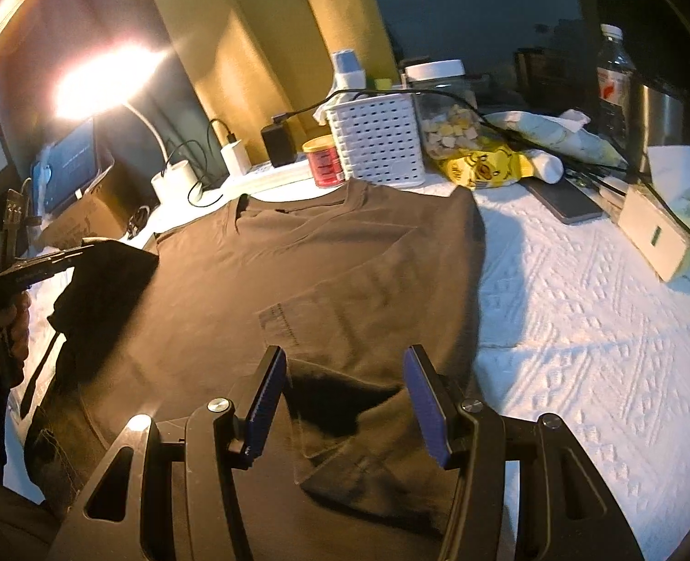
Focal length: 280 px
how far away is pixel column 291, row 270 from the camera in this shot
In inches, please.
10 inches.

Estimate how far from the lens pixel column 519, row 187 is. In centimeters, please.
26 centimeters.

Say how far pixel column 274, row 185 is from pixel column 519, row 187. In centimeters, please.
34 centimeters.

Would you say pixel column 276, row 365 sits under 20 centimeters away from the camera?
Yes.

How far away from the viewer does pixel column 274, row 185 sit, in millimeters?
412 millimeters.

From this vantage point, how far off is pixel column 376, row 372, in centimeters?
16 centimeters.

